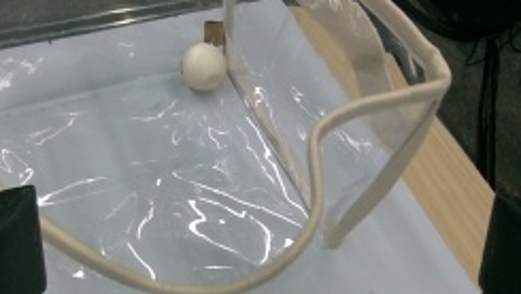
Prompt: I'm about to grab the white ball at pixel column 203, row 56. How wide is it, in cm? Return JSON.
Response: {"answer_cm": 3.8}

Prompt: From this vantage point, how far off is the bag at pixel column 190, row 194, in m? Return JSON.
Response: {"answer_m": 0.369}

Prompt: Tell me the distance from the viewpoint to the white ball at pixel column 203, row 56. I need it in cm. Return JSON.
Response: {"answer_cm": 40.9}

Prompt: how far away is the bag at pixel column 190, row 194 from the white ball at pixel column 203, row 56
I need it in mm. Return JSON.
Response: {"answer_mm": 127}

